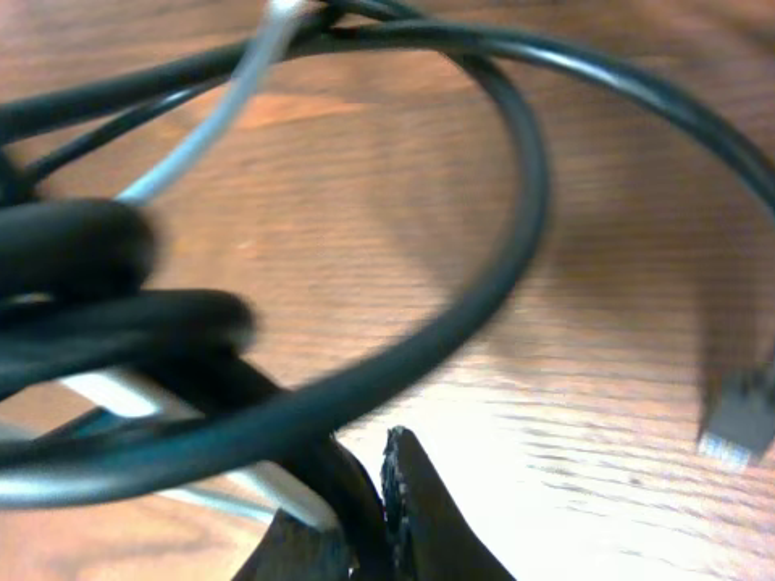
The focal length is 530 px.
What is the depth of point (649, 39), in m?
0.158
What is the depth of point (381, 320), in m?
0.190
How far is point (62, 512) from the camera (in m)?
0.256
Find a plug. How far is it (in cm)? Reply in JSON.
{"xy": [753, 410], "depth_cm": 14.3}
